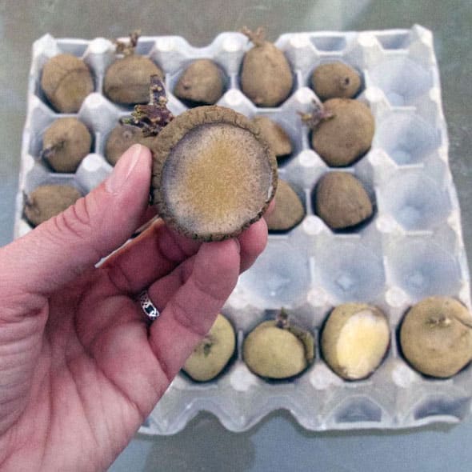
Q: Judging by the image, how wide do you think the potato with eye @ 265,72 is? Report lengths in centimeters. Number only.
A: 3.0
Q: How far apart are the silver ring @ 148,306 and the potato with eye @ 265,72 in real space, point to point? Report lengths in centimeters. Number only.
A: 17.7
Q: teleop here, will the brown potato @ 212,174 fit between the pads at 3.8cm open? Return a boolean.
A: False
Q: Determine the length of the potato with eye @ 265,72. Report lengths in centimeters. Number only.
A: 4.6
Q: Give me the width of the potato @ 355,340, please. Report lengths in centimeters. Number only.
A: 4.1
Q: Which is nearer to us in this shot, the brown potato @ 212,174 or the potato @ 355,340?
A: brown potato
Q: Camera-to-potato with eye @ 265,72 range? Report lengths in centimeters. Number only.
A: 46.2
